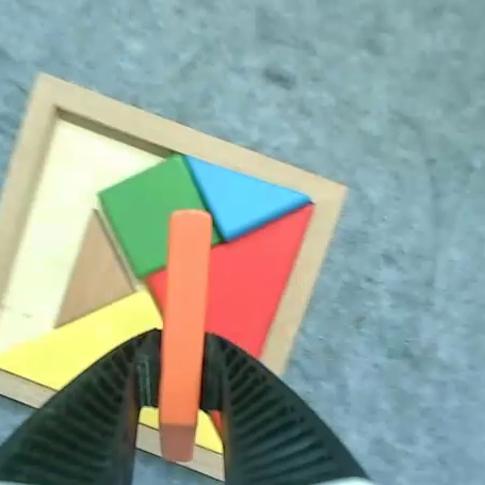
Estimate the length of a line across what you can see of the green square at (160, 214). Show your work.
Physical size ~ 3.4 cm
Edges: (117, 236), (200, 195)
Apparent size = sqrt((200 - 117)**2 + (236 - 195)**2) = 93 px
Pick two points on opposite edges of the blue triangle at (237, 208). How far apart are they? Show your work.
Physical size ~ 2.4 cm
Edges: (228, 238), (249, 175)
Apparent size = sqrt((249 - 228)**2 + (238 - 175)**2) = 66 px
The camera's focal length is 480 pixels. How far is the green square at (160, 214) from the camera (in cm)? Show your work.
Depth = focal length * physical size / apparent size = 480 * 3.4 / 93 = 17.5 cm
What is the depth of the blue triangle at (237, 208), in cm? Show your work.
Depth = focal length * physical size / apparent size = 480 * 2.4 / 66 = 17.5 cm
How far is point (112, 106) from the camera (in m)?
0.18
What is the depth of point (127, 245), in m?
0.18
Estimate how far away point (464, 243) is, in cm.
18.2
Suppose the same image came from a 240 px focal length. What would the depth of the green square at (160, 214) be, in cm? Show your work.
Depth = focal length * physical size / apparent size = 240 * 3.4 / 93 = 8.8 cm
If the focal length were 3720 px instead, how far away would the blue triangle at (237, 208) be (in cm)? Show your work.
Depth = focal length * physical size / apparent size = 3720 * 2.4 / 66 = 135.3 cm
